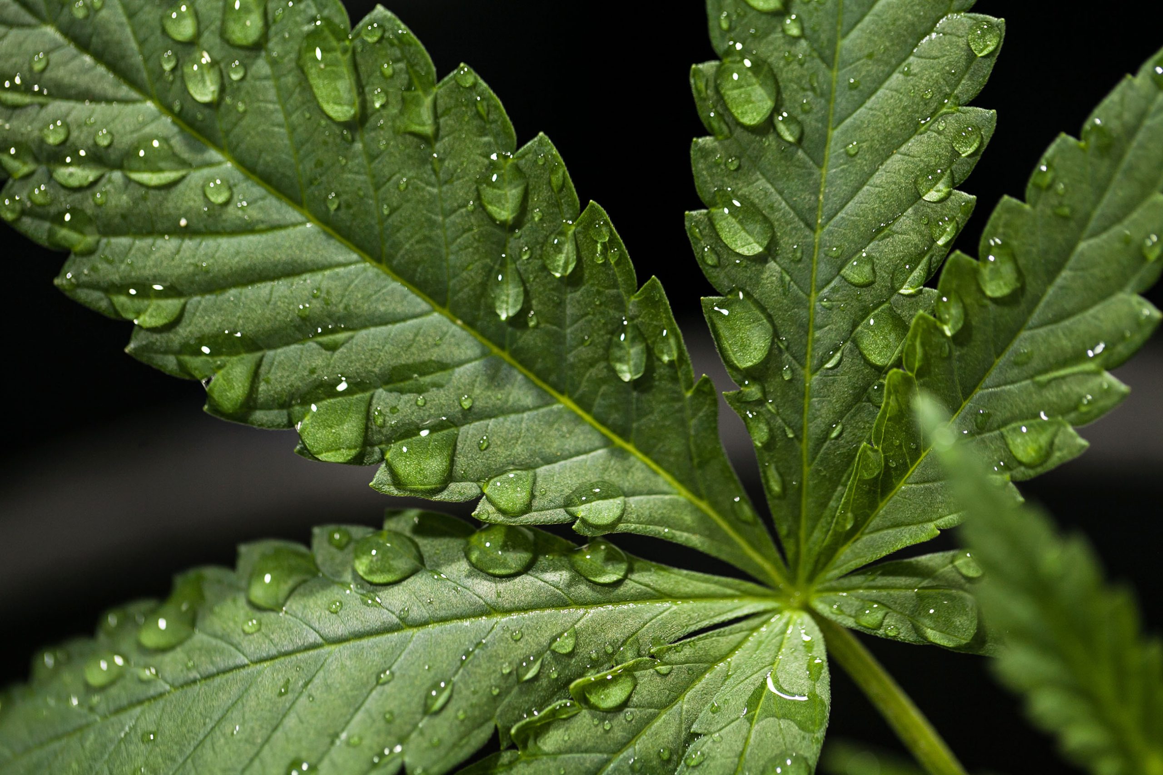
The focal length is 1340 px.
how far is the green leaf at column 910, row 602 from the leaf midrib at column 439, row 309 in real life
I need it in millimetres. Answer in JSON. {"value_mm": 37}
